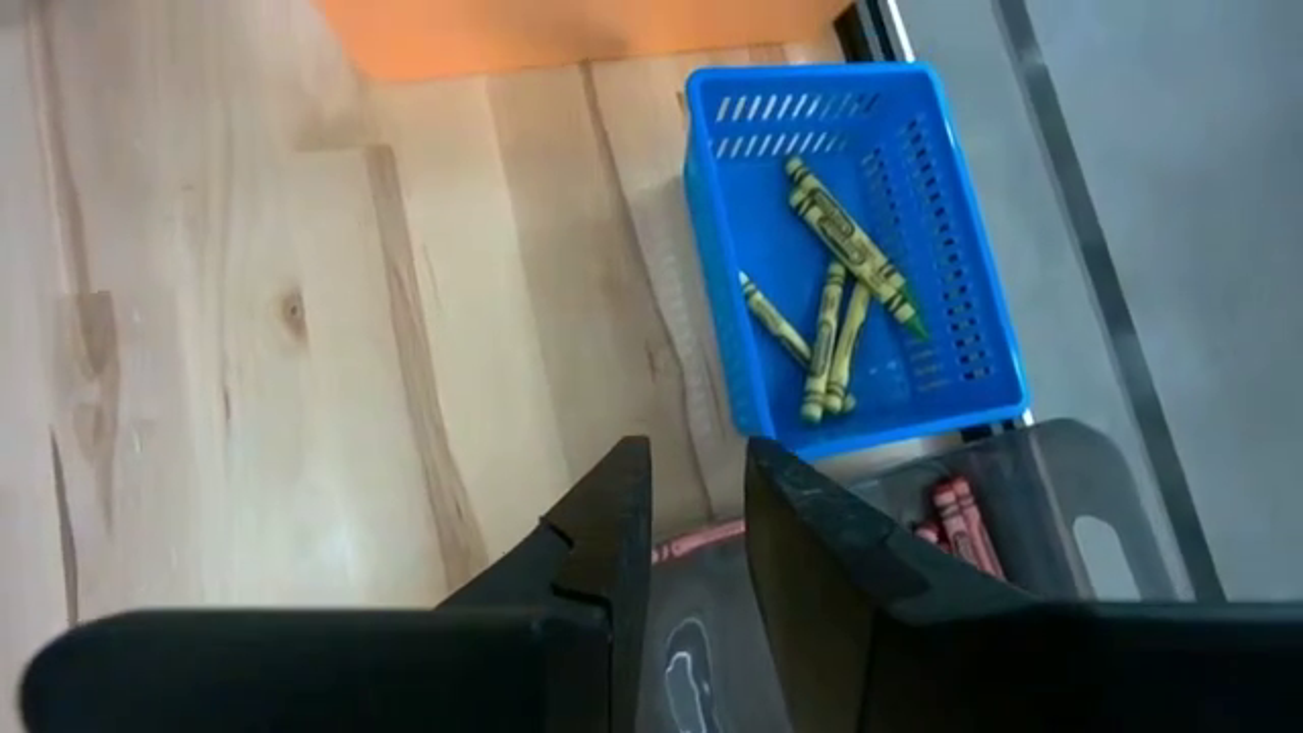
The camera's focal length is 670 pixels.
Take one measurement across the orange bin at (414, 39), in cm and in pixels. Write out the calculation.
Physical span ≈ 20.2 cm
Edges: (343, 40), (780, 40)
Apparent span = 780 - 343 = 437 px
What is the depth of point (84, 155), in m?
0.253
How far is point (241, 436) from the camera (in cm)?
24.5
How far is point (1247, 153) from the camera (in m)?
1.598
